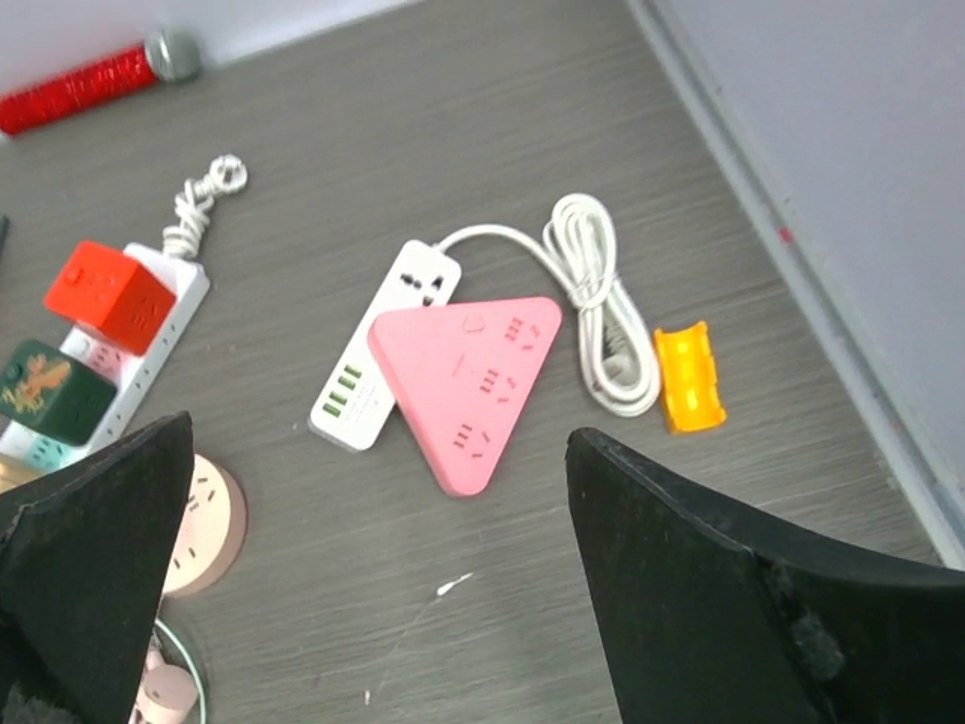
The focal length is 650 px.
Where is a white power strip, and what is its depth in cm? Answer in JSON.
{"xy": [130, 370], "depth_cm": 51.4}
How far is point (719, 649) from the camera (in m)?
0.080
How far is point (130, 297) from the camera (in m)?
0.481
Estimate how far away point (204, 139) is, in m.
0.637
